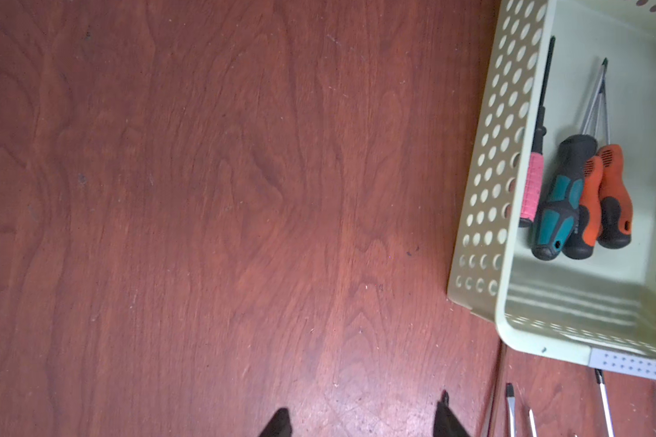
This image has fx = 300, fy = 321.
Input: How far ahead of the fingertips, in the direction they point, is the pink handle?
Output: I'd say 16.1 cm.
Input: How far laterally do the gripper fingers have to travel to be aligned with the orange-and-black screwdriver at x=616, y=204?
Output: 20.9 cm right, more or less.
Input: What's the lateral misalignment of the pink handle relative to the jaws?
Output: 13.3 cm right.
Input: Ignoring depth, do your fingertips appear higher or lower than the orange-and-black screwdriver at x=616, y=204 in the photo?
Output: The fingertips are lower in the photo.
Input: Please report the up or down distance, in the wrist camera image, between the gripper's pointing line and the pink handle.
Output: Around 0.4 cm up, I think.
